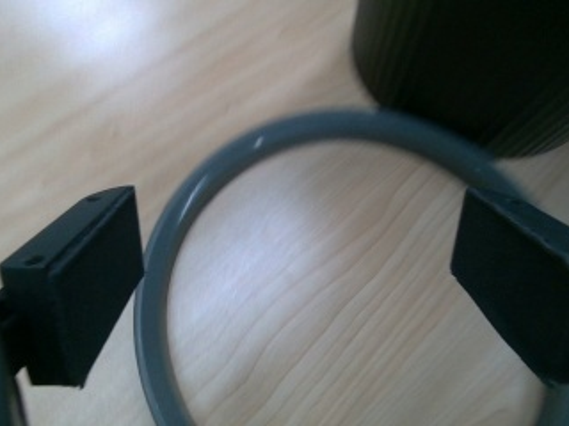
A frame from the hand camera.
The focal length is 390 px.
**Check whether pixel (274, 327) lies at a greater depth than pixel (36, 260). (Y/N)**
Y

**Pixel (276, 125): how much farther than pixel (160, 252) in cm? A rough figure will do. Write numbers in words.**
four centimetres

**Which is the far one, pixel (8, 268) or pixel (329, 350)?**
pixel (329, 350)

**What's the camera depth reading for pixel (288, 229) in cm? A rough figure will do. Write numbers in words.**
twenty-six centimetres

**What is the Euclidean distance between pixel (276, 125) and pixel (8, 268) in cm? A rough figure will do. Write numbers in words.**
twenty-two centimetres

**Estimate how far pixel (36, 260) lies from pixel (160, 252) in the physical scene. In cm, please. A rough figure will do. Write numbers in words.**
seventeen centimetres

